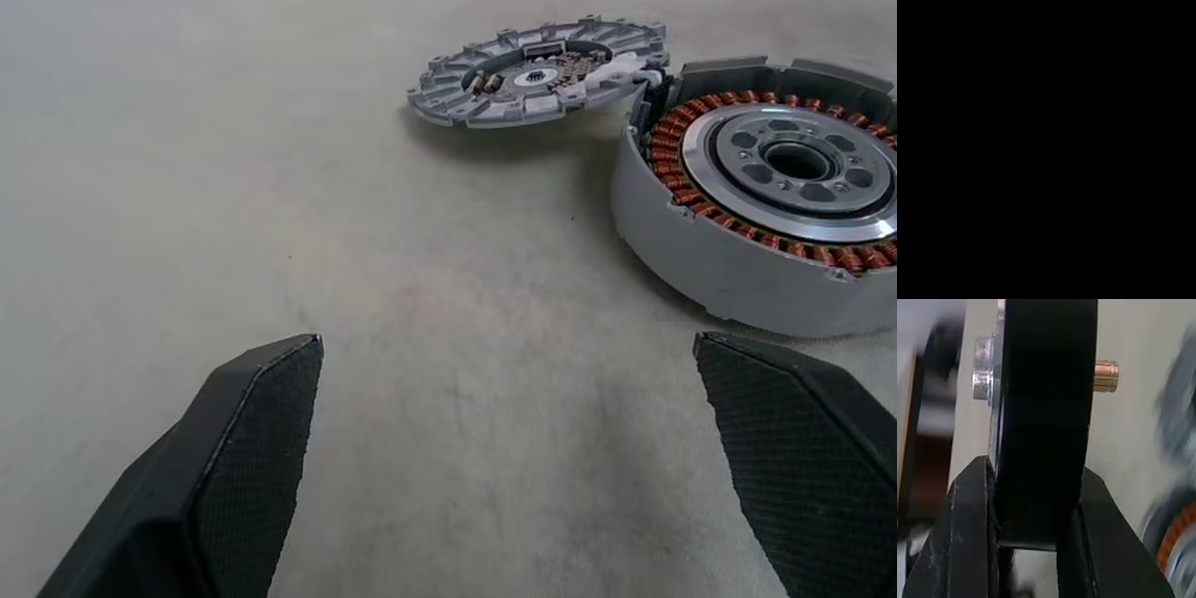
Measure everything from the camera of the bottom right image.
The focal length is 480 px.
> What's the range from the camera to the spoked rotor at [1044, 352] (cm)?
7.0 cm, roughly.
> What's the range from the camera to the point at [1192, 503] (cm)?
20.0 cm, roughly.
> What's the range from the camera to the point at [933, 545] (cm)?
7.2 cm, roughly.
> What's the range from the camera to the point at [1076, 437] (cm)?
7.5 cm, roughly.
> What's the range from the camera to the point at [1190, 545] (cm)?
19.7 cm, roughly.
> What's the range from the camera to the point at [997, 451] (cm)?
7.6 cm, roughly.
